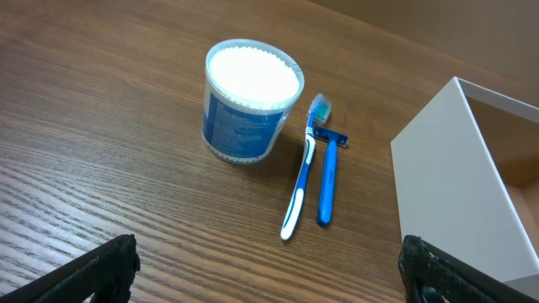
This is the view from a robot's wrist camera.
Q: What's the approach-axis offset to the blue-and-white toothbrush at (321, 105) from the fingertips?
A: About 25 centimeters
Q: What's the approach-axis offset to the blue razor at (338, 139) from the fingertips?
A: About 21 centimeters
Q: I need to center on the blue-and-white toothbrush. Shift left or right?
A: Right
Q: Sideways, where's the blue razor at (338, 139) compared to the fingertips?
A: Right 8 centimeters
